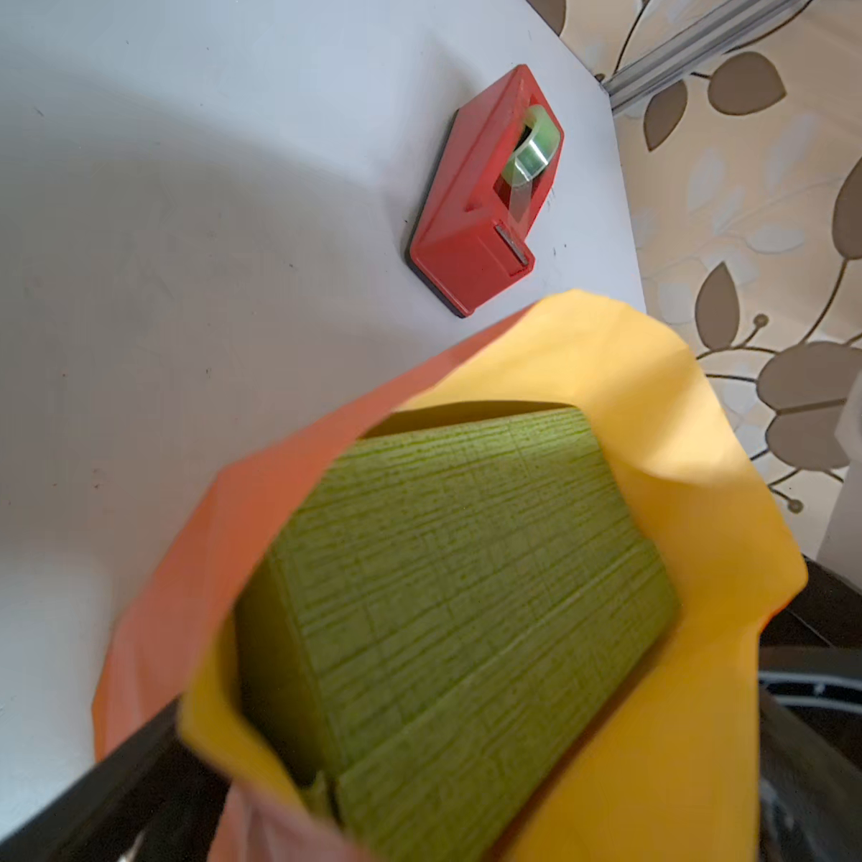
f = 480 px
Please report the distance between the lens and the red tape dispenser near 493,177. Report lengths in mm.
around 302 millimeters

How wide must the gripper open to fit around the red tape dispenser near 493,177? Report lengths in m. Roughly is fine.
around 0.07 meters

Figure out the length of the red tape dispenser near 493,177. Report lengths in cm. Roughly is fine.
around 16 centimeters

